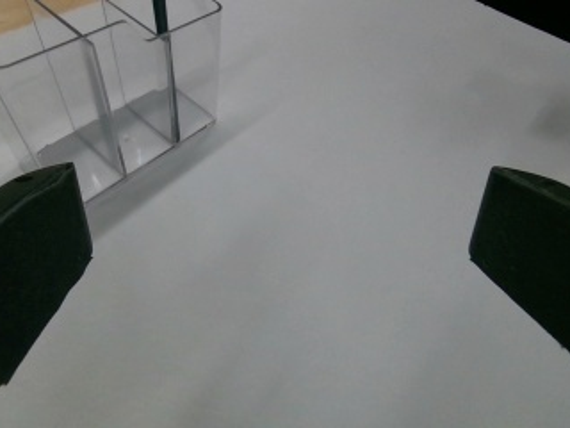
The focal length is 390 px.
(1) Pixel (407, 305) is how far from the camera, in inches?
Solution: About 8.9 inches.
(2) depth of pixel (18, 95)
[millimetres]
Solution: About 154 millimetres.
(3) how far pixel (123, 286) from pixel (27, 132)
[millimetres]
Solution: About 90 millimetres.
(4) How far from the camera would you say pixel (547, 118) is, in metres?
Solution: About 0.356 metres.
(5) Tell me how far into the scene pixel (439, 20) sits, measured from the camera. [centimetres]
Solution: About 43.0 centimetres.
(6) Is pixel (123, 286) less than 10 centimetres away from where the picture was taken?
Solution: Nope.
